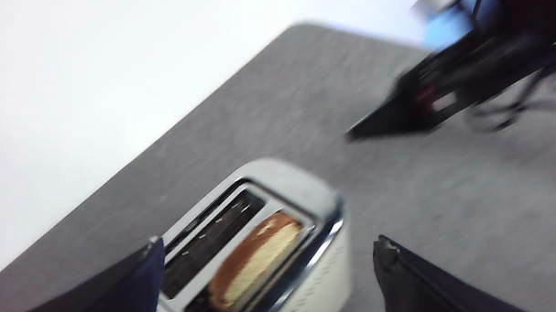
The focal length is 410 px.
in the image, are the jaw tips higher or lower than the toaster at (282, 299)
higher
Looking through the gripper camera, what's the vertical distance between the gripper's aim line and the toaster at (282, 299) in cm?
17.4 cm down
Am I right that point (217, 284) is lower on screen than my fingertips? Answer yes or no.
yes
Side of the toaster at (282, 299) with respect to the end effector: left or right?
right
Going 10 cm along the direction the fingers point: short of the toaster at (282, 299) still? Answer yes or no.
yes
